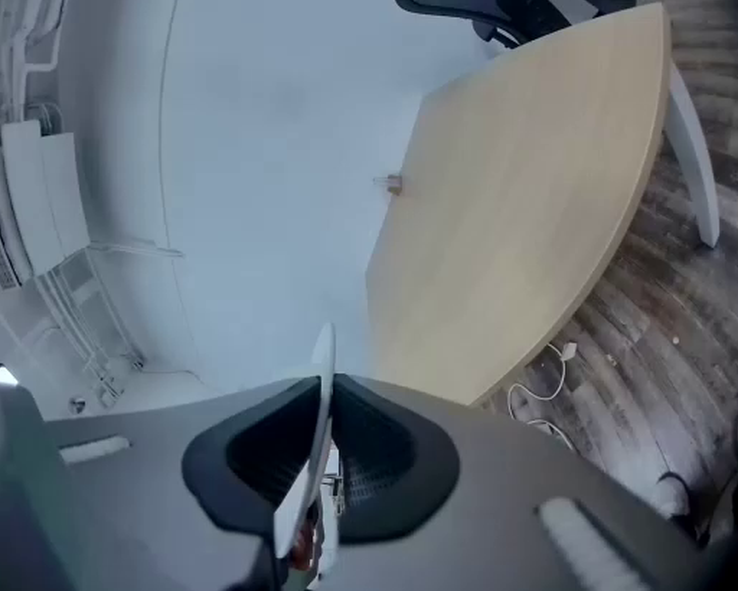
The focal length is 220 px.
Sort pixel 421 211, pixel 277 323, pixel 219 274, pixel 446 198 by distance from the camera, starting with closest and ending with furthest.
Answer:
pixel 446 198
pixel 421 211
pixel 219 274
pixel 277 323

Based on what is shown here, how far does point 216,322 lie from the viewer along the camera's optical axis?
160.7 cm

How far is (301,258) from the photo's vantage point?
49.42 inches

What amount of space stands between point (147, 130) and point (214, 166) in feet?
1.778

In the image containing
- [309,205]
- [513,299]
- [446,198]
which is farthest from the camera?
[309,205]

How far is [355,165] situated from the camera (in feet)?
3.094

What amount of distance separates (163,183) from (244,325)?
121.6cm

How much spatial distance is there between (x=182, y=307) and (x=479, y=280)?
213.9cm

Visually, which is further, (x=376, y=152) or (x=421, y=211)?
(x=376, y=152)

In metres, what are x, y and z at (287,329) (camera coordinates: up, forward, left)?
(-0.278, 1.644, 0.636)

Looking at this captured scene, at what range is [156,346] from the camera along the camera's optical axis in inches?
74.61

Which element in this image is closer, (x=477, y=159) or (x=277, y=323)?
(x=477, y=159)

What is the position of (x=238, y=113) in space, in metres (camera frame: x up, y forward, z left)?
(0.879, 0.718, 0.603)

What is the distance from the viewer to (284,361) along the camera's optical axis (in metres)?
1.921

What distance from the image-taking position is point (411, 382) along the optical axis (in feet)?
1.913

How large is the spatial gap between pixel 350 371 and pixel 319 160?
5.777ft

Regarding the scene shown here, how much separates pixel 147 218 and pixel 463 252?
6.016 ft

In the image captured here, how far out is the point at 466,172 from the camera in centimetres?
47.4

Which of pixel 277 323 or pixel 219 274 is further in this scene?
pixel 277 323

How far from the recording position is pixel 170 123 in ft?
2.176

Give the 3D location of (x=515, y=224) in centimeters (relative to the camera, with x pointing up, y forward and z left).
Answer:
(11.4, 33.5, -25.3)

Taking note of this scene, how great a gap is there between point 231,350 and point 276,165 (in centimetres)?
178.1

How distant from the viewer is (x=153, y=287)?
1354 millimetres
